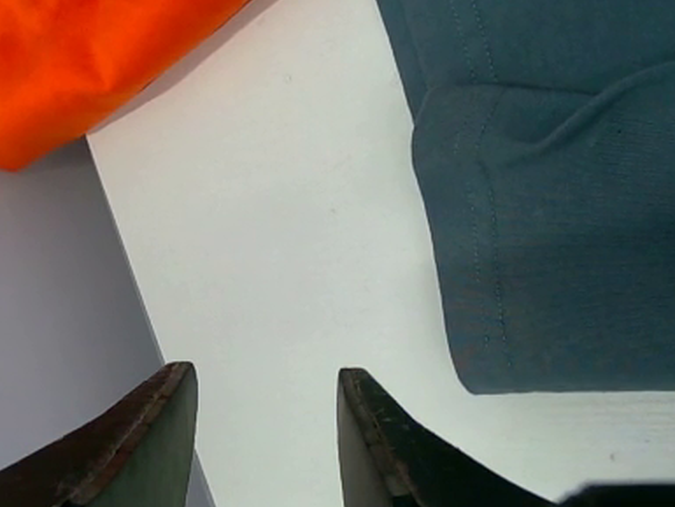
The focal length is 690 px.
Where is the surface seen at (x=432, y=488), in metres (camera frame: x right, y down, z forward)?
(0.011, 0.027, 0.079)

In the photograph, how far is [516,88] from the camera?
0.198m

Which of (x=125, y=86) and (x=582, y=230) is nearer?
(x=582, y=230)

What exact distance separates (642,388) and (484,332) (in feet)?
0.151

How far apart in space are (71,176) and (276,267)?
0.591 feet

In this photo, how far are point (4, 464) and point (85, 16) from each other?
0.231 meters

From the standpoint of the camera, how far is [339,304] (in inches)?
10.72

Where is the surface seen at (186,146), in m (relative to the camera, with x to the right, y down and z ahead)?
(-0.067, -0.047, 0.302)

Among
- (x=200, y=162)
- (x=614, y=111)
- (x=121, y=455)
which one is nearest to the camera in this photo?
(x=121, y=455)

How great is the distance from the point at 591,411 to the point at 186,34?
0.193 meters

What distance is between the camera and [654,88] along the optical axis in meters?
0.177

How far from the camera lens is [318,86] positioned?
0.824 ft

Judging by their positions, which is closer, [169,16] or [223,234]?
[169,16]

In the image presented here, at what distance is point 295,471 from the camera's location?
31.5 cm

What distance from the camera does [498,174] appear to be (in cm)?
20.3

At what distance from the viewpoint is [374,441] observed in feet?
0.315

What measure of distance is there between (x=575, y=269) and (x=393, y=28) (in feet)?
0.312

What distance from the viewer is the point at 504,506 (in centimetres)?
7.2

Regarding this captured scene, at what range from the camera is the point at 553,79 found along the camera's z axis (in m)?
0.198

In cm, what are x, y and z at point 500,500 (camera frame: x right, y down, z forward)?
(1.8, 2.7, 7.4)

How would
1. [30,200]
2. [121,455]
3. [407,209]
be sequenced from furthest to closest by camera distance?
[30,200], [407,209], [121,455]

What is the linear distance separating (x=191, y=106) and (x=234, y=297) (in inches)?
3.37

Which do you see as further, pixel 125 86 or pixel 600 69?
pixel 125 86
